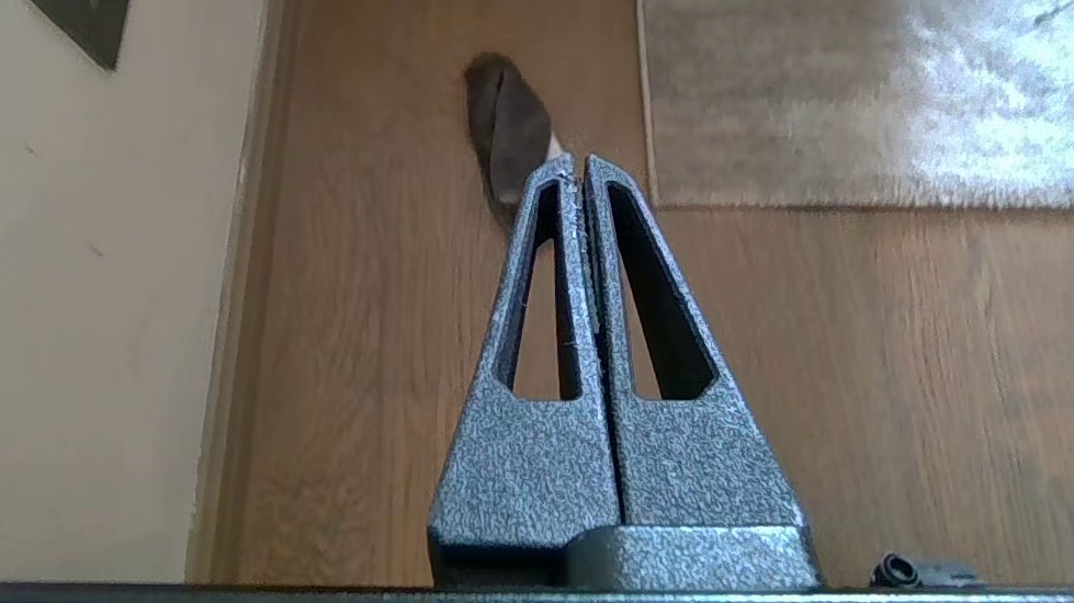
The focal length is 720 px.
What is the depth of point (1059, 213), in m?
0.77
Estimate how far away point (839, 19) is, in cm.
83.5
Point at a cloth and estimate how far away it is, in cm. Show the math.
Pixel: (507, 125)
Edges: (471, 146), (551, 122)
Size in pixels = √((551 − 471)² + (146 − 122)²) = 84 px
True size ≈ 9.0 cm
Distance = focal length × true size ÷ size in pixels = 720 × 9.0 ÷ 84 = 77.1 cm
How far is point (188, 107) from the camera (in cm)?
57.8
